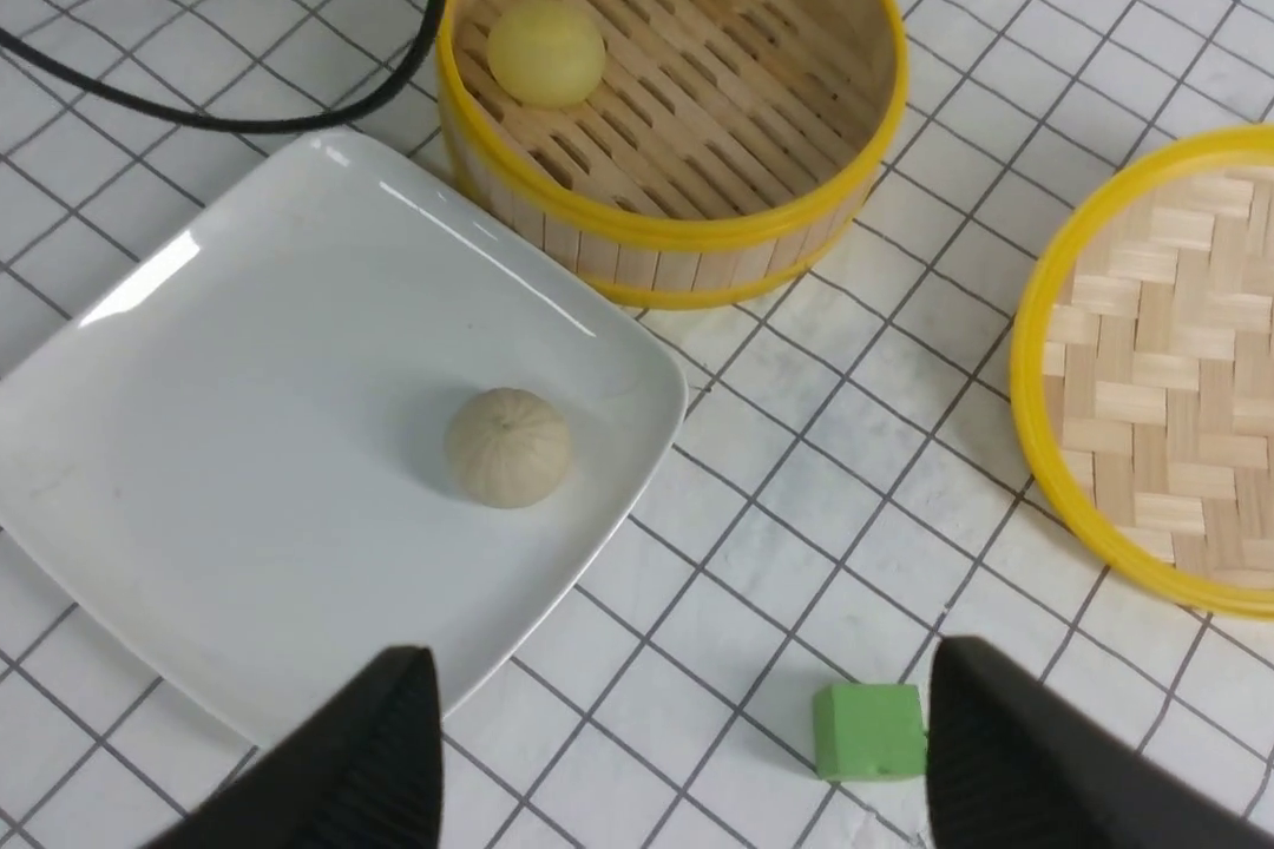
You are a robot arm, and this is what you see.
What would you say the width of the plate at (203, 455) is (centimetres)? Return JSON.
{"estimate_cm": 24}
